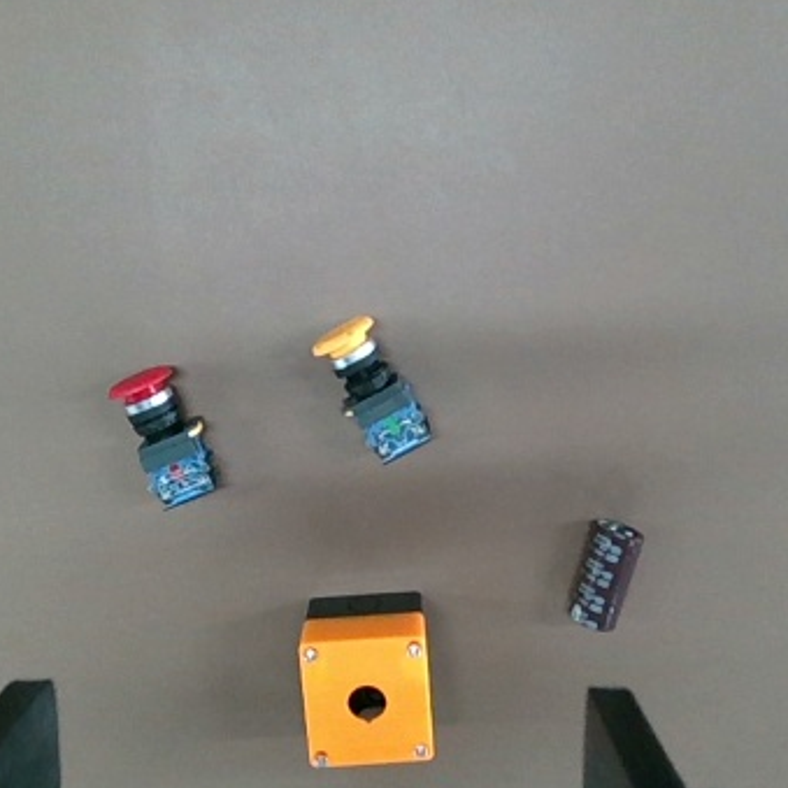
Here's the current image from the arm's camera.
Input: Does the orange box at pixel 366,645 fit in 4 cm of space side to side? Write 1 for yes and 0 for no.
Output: 0
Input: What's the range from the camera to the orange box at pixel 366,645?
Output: about 50.4 cm
